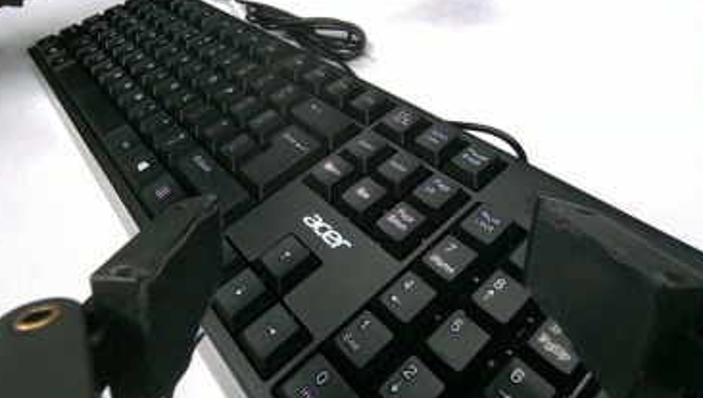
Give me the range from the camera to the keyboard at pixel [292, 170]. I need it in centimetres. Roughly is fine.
18cm
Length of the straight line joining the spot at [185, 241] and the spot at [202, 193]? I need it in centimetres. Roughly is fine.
11cm
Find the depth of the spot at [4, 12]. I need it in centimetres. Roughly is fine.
43cm
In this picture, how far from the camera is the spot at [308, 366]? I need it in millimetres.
123mm
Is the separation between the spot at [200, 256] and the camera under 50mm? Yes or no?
no
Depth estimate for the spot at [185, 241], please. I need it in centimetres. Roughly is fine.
7cm
